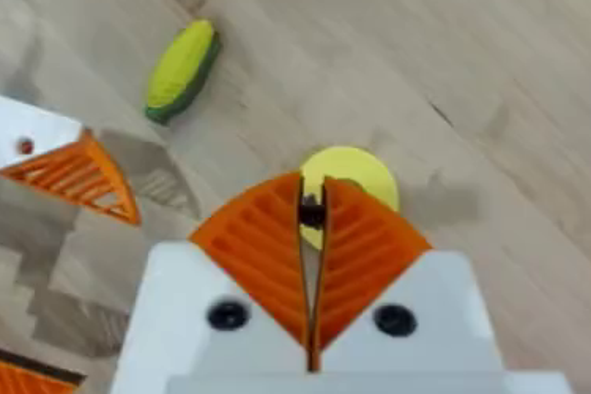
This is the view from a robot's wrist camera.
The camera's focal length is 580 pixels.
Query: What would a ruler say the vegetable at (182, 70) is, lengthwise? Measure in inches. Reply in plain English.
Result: Roughly 3.6 inches at its longest.
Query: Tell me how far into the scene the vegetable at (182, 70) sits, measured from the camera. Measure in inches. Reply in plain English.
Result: Depth: 17.8 inches.
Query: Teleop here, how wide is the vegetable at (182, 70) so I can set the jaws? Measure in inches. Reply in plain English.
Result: Something like 1.5 inches.
